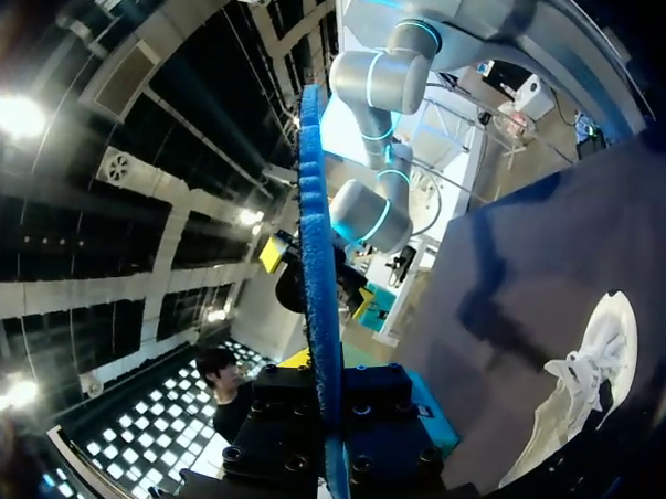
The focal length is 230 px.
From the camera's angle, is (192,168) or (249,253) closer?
(192,168)

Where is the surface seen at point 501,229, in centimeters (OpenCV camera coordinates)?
(48.7, -6.1, 54.4)

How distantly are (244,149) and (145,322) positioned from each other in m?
5.324

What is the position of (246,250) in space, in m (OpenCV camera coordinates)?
(-2.976, 0.014, 7.704)

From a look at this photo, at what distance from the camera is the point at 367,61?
0.320 meters

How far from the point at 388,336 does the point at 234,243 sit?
653.0 centimetres

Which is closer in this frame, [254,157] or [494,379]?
[494,379]

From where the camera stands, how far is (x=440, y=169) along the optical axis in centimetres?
371.8

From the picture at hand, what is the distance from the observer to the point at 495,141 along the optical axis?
210.6cm

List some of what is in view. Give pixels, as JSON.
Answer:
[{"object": "insole", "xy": [317, 303]}, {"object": "sneaker", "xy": [587, 385]}]

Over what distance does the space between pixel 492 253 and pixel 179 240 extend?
19.683 ft

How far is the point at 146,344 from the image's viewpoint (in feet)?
14.615

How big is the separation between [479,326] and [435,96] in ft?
11.318

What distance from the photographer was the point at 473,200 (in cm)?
233.6

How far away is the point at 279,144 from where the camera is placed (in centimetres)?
687.1

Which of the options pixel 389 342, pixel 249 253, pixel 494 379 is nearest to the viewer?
pixel 494 379

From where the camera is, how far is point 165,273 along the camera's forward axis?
4661 mm

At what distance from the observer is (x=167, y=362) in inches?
207.85
